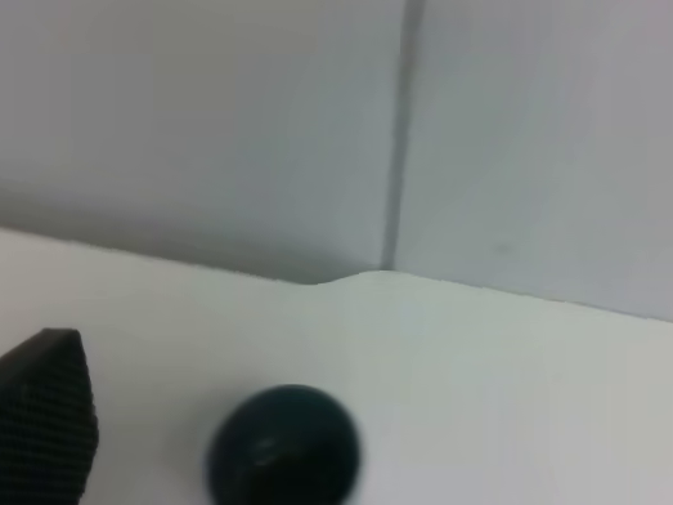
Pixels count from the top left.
[request] how far ahead of the gripper tips is the teal cup along its axis
No need to be exact.
[reply] About 0.21 m
[request] Is the teal cup leftwards compared to the claw? Answer yes or no.
[reply] Yes
[request] In camera terms, does the TCP go up or down to point at the teal cup?
[reply] Down
